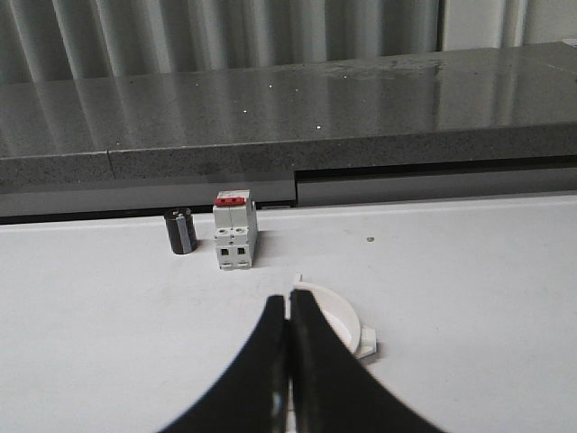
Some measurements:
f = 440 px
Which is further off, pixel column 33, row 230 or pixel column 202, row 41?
pixel column 202, row 41
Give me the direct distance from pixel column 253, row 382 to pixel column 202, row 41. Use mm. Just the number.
1116
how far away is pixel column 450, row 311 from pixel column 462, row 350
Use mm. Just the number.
46
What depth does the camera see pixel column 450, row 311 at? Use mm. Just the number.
384
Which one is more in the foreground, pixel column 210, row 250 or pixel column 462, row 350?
pixel column 462, row 350
